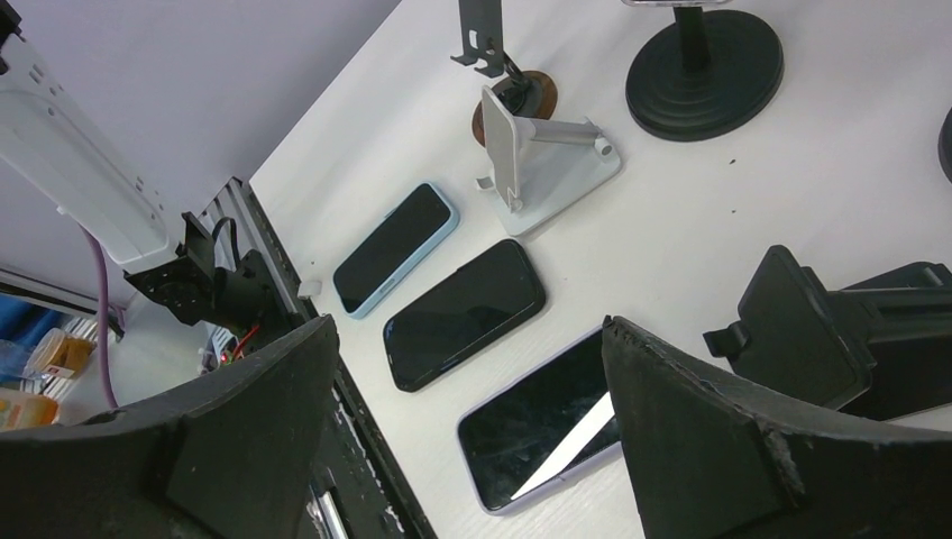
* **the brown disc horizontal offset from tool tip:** right: 8 centimetres
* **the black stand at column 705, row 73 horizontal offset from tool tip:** right: 18 centimetres
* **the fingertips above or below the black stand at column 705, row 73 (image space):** below
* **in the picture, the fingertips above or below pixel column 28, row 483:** above
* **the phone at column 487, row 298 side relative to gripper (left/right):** right
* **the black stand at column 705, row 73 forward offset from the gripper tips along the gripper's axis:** 27 centimetres
